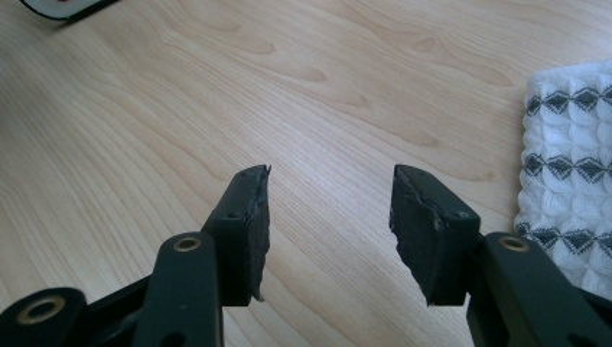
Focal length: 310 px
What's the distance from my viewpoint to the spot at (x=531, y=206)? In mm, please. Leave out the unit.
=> 141
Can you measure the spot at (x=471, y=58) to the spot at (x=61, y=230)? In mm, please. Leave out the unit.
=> 284
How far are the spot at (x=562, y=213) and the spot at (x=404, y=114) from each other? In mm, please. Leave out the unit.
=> 90
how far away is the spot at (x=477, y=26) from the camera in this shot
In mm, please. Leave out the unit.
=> 203
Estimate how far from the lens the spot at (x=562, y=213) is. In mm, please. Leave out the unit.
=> 133
